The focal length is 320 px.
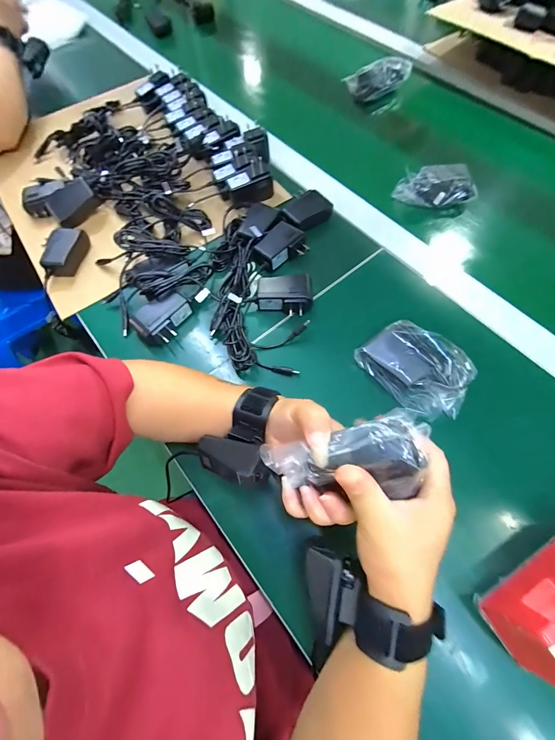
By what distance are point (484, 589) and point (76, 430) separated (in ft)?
1.247

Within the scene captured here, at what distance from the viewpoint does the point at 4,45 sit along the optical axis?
1.895 ft

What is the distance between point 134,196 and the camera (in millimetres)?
500

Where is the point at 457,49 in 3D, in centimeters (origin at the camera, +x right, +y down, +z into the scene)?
(38.5, -68.3, 67.2)

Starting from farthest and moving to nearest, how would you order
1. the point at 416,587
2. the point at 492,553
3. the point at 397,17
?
the point at 397,17, the point at 492,553, the point at 416,587

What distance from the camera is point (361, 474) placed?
0.660 feet

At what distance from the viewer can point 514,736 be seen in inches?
29.54

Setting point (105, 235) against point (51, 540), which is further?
point (105, 235)

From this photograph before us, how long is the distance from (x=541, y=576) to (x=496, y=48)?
0.892m

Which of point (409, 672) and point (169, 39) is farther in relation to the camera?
point (169, 39)

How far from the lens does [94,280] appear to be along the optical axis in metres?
0.461

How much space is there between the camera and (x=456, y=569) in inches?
12.02

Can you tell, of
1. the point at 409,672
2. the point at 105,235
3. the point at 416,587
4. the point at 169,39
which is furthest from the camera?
the point at 169,39

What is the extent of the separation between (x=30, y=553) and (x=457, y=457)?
0.443 meters

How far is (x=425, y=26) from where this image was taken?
0.733 meters

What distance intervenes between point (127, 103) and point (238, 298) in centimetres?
52.4

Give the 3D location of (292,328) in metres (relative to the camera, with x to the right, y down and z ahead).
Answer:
(0.020, -0.053, 0.402)

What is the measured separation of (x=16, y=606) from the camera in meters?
0.149

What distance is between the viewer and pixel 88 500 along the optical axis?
0.727 feet

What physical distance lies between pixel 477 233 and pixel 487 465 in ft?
1.872

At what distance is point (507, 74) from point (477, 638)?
141.1 centimetres

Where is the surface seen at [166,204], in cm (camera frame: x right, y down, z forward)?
(-16.0, -23.9, 45.6)
